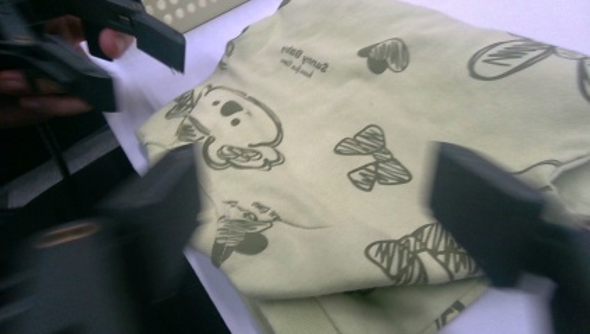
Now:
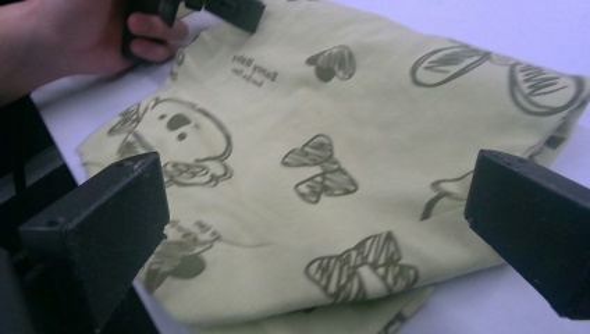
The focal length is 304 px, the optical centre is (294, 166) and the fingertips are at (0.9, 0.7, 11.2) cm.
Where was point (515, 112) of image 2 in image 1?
[584, 106]
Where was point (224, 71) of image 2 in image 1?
[273, 62]
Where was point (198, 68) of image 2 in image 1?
[247, 59]
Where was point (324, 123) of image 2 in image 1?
[376, 113]
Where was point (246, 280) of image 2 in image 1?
[308, 258]
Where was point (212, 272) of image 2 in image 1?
[274, 249]
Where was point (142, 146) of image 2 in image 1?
[199, 130]
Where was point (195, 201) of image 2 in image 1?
[251, 183]
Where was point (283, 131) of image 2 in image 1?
[334, 121]
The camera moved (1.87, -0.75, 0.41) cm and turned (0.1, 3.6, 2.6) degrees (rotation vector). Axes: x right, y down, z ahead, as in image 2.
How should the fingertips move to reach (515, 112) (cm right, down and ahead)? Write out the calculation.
Same point in image 1: (584, 106)
Lens distortion: small
Corrected for the turn = (584, 106) rotated by (-0.1, -3.6, -2.6) degrees = (547, 98)
Parallax in x = 547 − 515 = 32 px
Pixels from centre = 547 − 294 = 253 px
Depth = (focal length × move right − pixels from centre × move ahead) / parallax = (304 × 1.87 − 253 × 0.41) / 32 = (568.48 − 103.73) / 32 = 464.75 / 32 = 14.5 cm
Right of the camera ≈ 10.7 cm
Down from the camera ≈ -2.6 cm
From the fingertips = (right, down, depth) − fingertips = (10.7, -2.6, 14.5) − (0.9, 0.7, 11.2) = (9.8, -3.3, 3.3) cm
Between the fingers? no
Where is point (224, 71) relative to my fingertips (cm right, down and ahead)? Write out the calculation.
Same point in image 1: (273, 62)
Lens distortion: small
Corrected for the turn = (273, 62) rotated by (-0.1, -3.6, -2.6) degrees = (249, 63)
Parallax in x = 249 − 224 = 25 px
Pixels from centre = 249 − 294 = -45 px
Depth = (focal length × move right − pixels from centre × move ahead) / parallax = (304 × 1.87 − (-45) × 0.41) / 25 = (568.48 − (-18.45)) / 25 = 586.93 / 25 = 23.5 cm
Right of the camera = (x − centre x) × depth / focal length = (224 − 294) × 23.5 / 304 = -5.4 cm
Down from the camera = (y − centre y) × depth / focal length = (71 − 166) × 23.5 / 304 = -7.3 cm
From the fingertips = (right, down, depth) − fingertips = (-5.4, -7.3, 23.5) − (0.9, 0.7, 11.2) = (-6.3, -8.0, 12.3) cm
Between the fingers? no
